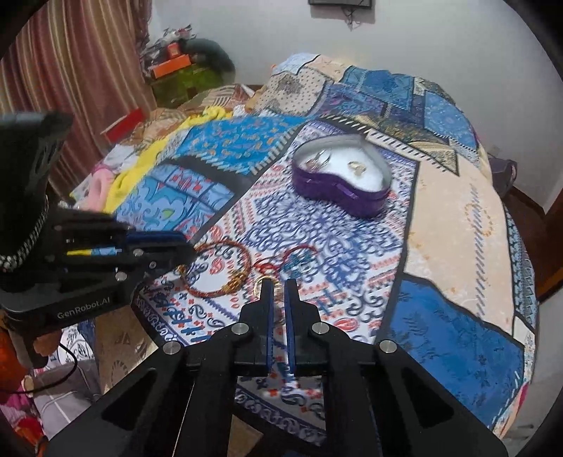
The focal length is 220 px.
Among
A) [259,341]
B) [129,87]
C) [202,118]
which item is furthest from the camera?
[129,87]

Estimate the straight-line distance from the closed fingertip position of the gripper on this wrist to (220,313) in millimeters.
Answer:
44

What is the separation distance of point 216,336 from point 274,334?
6.2 centimetres

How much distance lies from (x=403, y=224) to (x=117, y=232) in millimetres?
250

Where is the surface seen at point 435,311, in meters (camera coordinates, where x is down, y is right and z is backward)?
(0.056, 0.115, -0.116)

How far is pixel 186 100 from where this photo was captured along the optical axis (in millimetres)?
1310

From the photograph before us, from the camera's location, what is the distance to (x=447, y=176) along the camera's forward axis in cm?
23.1

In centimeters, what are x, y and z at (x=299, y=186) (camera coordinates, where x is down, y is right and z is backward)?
(-4.5, 2.5, -20.6)

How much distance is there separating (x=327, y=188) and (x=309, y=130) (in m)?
0.130

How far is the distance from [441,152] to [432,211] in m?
0.152

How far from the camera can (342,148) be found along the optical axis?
21.7 centimetres

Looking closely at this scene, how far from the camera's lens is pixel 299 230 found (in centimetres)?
18.3

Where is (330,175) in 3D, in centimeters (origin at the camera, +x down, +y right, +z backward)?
(-5.0, 4.9, -18.2)

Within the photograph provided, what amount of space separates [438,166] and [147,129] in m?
1.082

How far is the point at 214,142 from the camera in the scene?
0.312m

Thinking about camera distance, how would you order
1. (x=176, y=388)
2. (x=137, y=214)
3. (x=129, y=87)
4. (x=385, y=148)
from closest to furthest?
(x=176, y=388)
(x=137, y=214)
(x=385, y=148)
(x=129, y=87)

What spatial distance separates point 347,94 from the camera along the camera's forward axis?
52.5cm

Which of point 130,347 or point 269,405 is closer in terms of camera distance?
point 269,405

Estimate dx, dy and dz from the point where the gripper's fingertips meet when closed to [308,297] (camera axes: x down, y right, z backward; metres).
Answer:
(0.008, 0.022, -0.014)

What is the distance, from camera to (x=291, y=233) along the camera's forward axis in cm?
18.2

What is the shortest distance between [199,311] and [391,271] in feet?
0.473

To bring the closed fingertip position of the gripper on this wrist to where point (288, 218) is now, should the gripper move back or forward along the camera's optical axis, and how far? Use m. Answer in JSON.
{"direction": "forward", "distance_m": 0.064}

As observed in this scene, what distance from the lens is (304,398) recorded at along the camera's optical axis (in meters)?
0.090

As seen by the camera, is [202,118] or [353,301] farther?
[202,118]

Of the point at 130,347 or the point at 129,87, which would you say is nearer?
the point at 130,347

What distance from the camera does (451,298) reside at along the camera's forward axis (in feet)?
0.423

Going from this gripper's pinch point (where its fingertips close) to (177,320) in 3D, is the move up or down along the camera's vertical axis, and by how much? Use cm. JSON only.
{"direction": "down", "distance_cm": 2.5}
